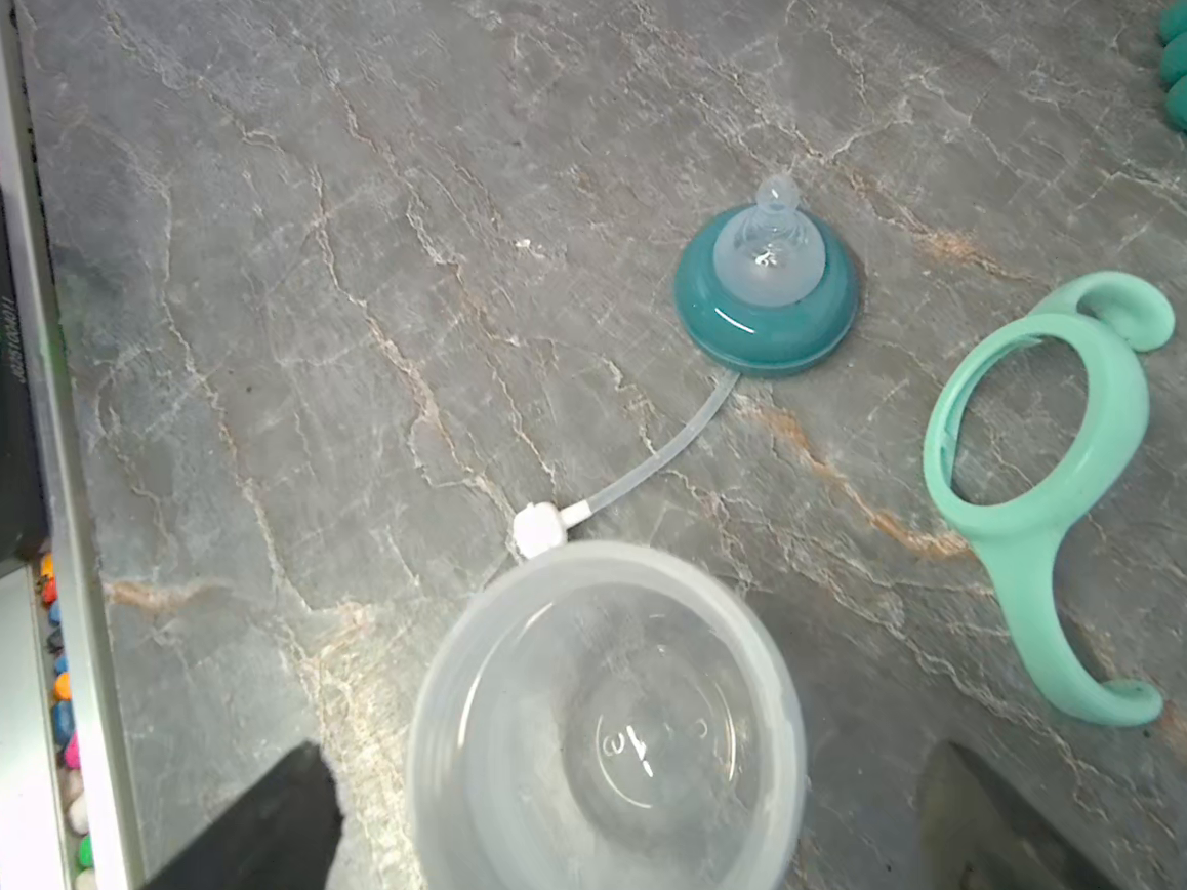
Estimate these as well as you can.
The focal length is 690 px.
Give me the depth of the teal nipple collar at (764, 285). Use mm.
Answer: 244 mm or so.
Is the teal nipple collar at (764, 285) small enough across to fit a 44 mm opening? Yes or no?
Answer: No.
